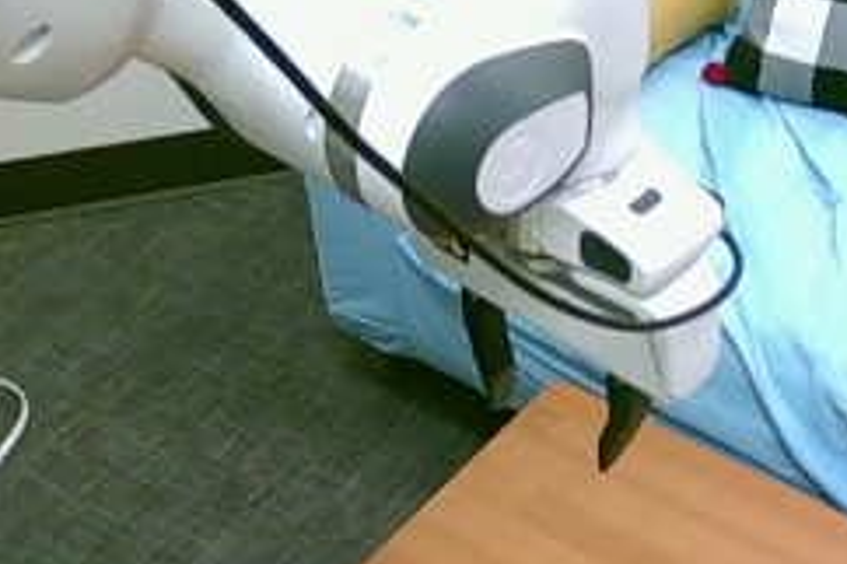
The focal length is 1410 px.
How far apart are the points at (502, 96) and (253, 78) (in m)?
0.123
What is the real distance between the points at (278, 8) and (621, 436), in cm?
32.6
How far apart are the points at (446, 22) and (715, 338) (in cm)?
23.7
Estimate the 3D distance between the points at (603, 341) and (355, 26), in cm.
23.4
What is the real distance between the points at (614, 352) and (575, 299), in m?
0.036
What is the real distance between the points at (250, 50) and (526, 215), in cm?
14.4
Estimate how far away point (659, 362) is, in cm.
76.0
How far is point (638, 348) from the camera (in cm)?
76.6
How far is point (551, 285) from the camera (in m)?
0.786
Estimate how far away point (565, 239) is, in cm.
72.2
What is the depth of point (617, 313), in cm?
76.1
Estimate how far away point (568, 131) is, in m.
0.628
